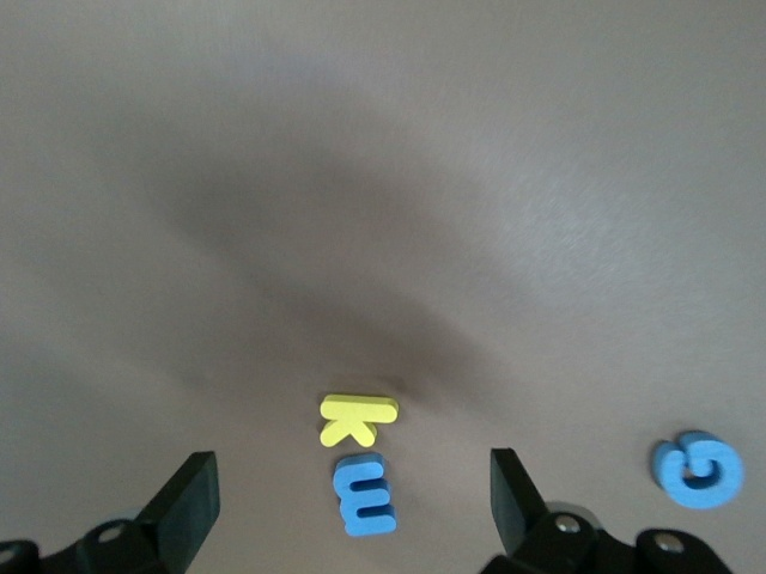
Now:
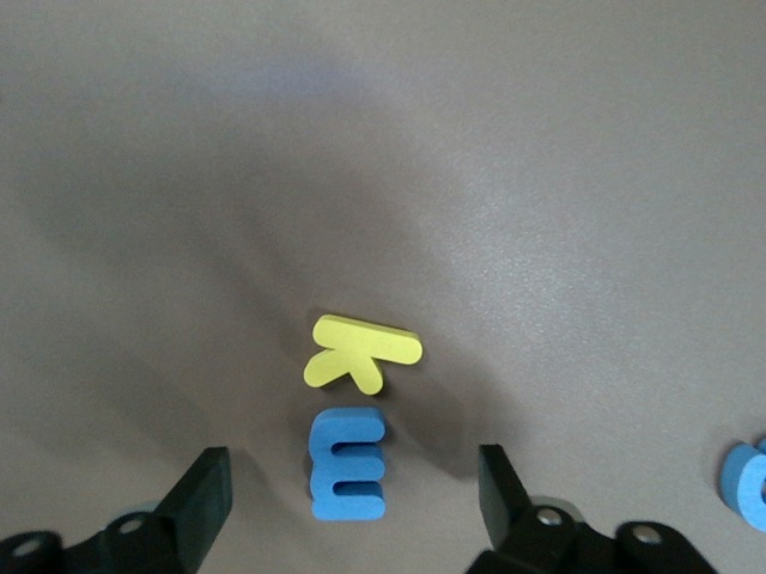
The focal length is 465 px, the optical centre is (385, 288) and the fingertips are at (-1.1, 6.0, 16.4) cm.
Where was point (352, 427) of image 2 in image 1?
[361, 470]
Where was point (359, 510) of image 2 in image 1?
[378, 526]
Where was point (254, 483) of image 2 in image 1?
[302, 517]
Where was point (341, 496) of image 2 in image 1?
[364, 518]
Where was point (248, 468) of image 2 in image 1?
[295, 507]
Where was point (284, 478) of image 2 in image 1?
[321, 511]
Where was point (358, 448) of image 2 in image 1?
[369, 484]
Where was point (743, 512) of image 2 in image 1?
[671, 495]
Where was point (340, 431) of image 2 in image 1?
[354, 473]
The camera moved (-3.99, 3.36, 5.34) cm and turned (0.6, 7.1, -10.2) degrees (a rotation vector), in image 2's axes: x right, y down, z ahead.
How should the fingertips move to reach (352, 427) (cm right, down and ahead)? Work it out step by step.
Match in image 1: (361, 470)
Lens distortion: small
With the camera's turn undone = (361, 470) rotated by (-0.6, -7.1, 10.2) degrees = (269, 467)
Disparity in x = 269 - 352 = -83 px
Pixels from centre = 269 - 385 = -116 px
Depth = (focal length * move right - pixels from centre * move ahead) / disparity = (465 * (-3.99) - (-116) * 5.34) / (-83) = (-1855.35 - (-619.44)) / (-83) = -1235.91 / (-83) = 14.9 cm
Right of the camera = (x - centre x) * depth / focal length = (352 - 385) * 14.9 / 465 = -1.1 cm
Down from the camera = (y - centre y) * depth / focal length = (427 - 288) * 14.9 / 465 = 4.5 cm
Offset = (right, down, depth) - fingertips = (-1.1, 4.5, 14.9) - (-1.1, 6.0, 16.4) = (0.0, -1.5, -1.5) cm
Between the fingers? maybe
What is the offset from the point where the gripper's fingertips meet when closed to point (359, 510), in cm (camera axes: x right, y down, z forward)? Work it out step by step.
Match in image 1: (378, 526)
Lens distortion: small
With the camera's turn undone = (378, 526) rotated by (-0.6, -7.1, 10.2) degrees = (276, 526)
Disparity in x = 276 - 359 = -83 px
Pixels from centre = 276 - 385 = -109 px
Depth = (focal length * move right - pixels from centre * move ahead) / disparity = (465 * (-3.99) - (-109) * 5.34) / (-83) = (-1855.35 - (-582.06)) / (-83) = -1273.29 / (-83) = 15.3 cm
Right of the camera = (x - centre x) * depth / focal length = (359 - 385) * 15.3 / 465 = -0.9 cm
Down from the camera = (y - centre y) * depth / focal length = (510 - 288) * 15.3 / 465 = 7.3 cm
Offset = (right, down, depth) - fingertips = (-0.9, 7.3, 15.3) - (-1.1, 6.0, 16.4) = (0.2, 1.3, -1.1) cm
Between the fingers? maybe
